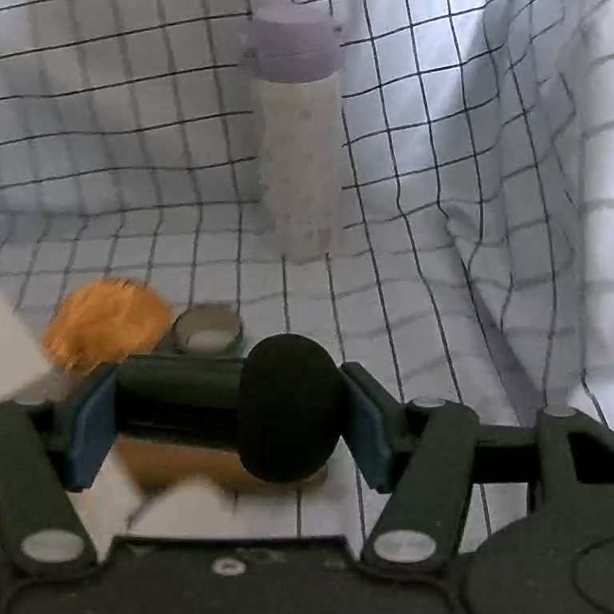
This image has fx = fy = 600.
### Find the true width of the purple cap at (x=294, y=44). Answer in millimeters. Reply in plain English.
Edge to edge, the purple cap at (x=294, y=44) spans 57 mm.

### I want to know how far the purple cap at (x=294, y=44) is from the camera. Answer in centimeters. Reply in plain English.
The camera sees the purple cap at (x=294, y=44) at a depth of 35.5 cm.

